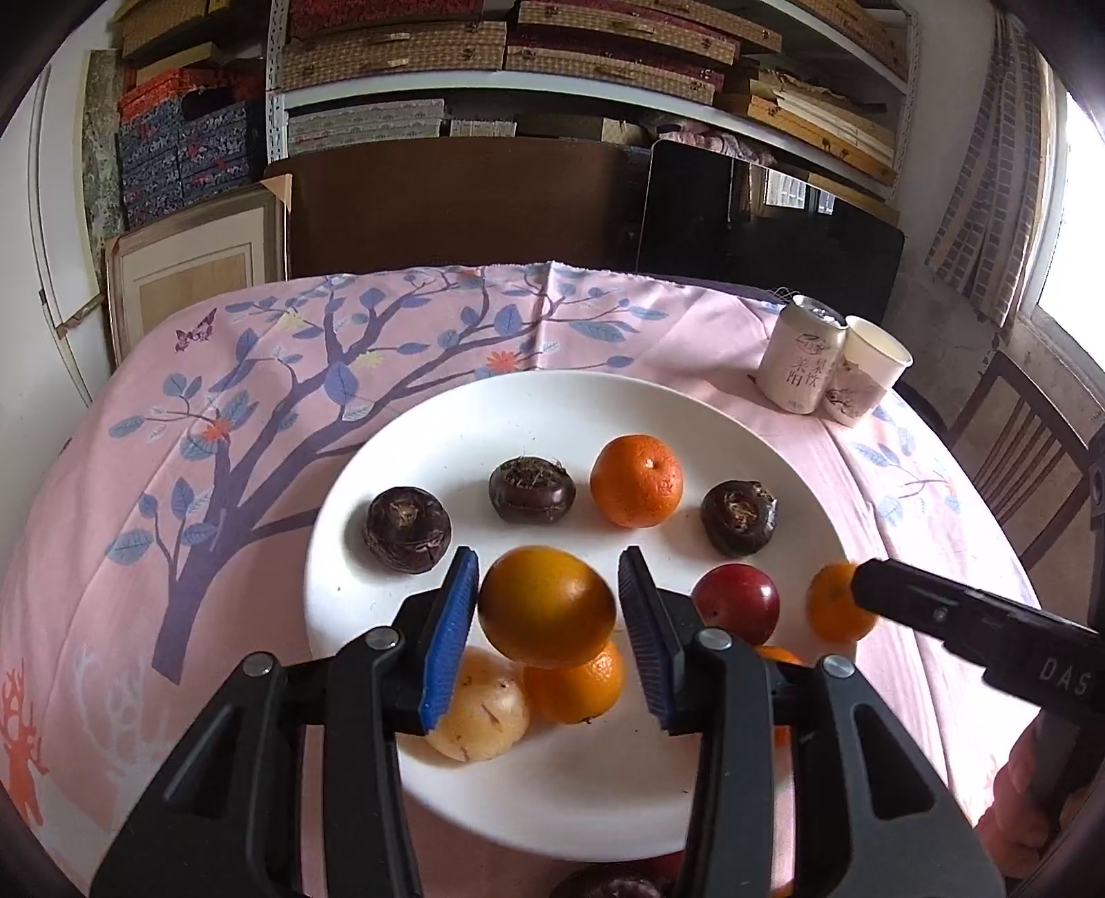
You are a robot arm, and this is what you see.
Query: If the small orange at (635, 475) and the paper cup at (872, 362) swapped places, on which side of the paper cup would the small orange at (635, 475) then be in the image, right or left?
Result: right
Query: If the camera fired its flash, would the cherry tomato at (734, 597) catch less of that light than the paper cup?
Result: no
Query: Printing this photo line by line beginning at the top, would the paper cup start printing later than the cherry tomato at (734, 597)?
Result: no
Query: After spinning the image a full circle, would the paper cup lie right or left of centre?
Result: right
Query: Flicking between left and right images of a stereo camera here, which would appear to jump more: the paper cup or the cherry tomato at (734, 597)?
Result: the cherry tomato
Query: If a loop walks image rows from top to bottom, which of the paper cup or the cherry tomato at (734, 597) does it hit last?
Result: the cherry tomato
